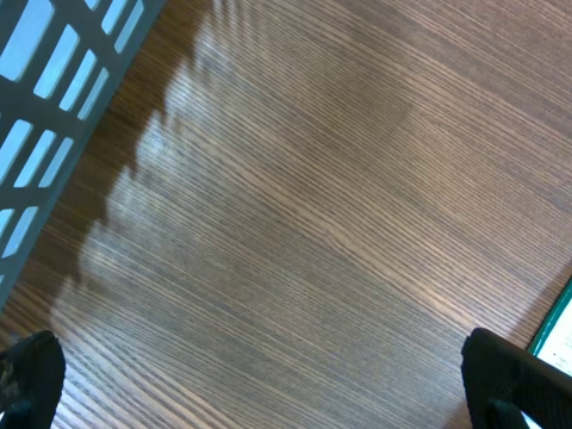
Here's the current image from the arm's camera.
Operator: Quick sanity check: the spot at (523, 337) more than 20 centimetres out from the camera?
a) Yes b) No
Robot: a)
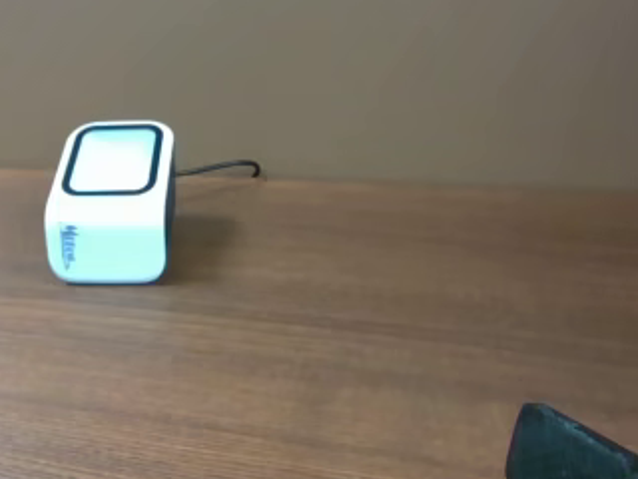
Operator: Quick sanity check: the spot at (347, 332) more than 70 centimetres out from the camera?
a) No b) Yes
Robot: a)
